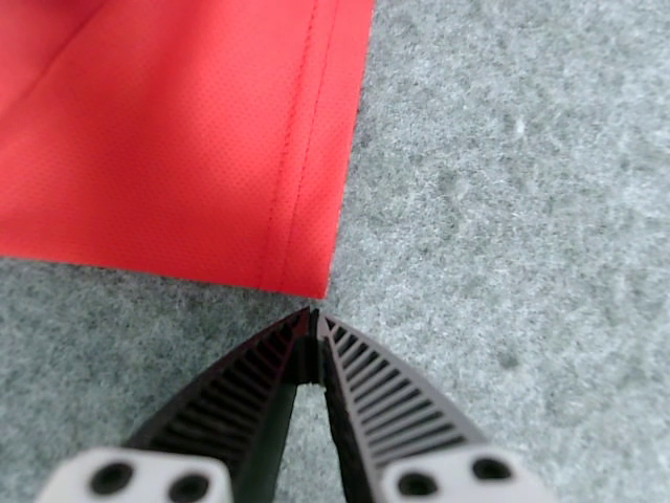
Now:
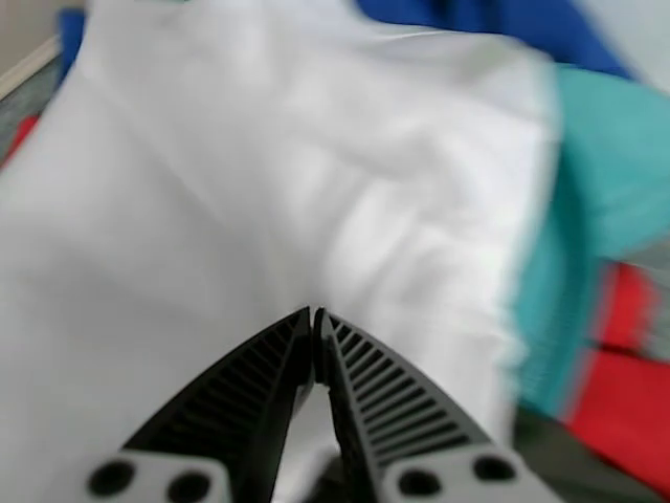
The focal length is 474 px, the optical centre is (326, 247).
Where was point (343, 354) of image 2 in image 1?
on the gripper
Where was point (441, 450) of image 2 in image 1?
on the gripper
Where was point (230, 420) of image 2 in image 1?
on the gripper
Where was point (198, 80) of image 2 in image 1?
out of view
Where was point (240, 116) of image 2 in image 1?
out of view
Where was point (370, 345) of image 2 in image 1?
on the gripper
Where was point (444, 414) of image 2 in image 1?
on the gripper
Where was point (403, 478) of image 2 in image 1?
on the gripper
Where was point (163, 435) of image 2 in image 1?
on the gripper
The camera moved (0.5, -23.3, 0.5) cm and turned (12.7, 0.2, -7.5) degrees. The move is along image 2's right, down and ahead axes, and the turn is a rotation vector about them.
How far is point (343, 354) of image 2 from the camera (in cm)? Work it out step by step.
Match in image 1: it moves with the camera, so can't triangulate
Estimated depth ≈ 9.6 cm
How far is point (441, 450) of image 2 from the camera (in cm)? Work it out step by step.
Match in image 1: it moves with the camera, so can't triangulate
Estimated depth ≈ 7.1 cm
